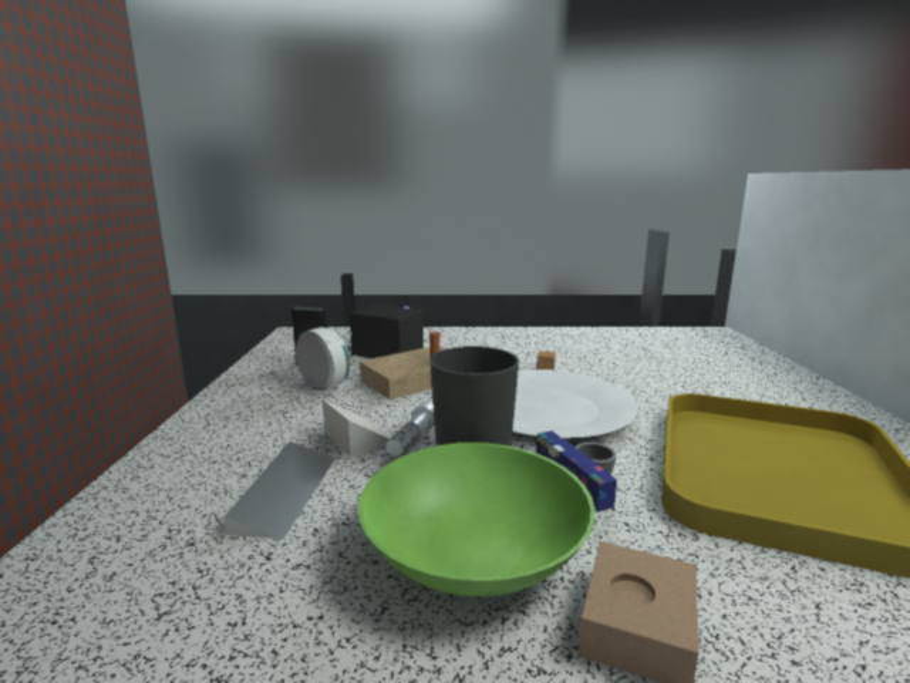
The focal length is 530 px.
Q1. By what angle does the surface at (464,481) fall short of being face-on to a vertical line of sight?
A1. 45 degrees

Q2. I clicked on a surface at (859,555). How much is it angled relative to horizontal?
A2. 90 degrees

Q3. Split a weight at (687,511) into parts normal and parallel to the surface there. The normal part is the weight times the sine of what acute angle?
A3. 0 degrees

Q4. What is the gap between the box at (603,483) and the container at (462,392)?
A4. 2.5 cm

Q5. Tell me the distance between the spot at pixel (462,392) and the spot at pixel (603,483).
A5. 14.8 cm

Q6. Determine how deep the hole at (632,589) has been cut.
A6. 0.5 cm

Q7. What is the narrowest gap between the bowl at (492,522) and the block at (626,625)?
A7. 1.2 cm

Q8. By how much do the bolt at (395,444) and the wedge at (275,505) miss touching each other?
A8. 5.6 cm

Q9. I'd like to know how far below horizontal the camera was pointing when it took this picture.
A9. 17 degrees

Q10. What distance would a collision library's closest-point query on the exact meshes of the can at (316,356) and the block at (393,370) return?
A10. 2.6 cm

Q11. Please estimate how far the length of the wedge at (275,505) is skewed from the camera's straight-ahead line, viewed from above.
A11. 6 degrees

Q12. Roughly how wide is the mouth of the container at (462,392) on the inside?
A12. 8.4 cm

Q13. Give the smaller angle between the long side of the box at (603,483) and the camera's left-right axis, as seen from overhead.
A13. 67 degrees

